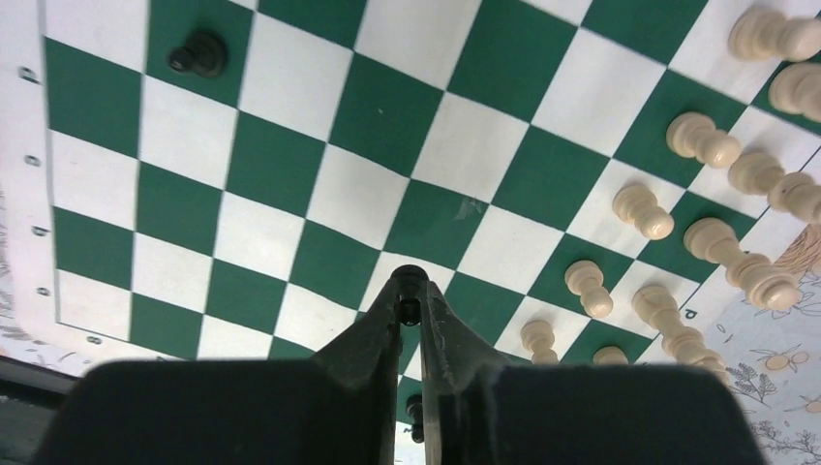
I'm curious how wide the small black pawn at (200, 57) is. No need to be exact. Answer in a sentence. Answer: I'd say 2 cm.
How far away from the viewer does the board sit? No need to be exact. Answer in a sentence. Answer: The board sits about 17 cm away.
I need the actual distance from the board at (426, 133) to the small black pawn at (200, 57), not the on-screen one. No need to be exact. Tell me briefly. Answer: 9 cm or so.
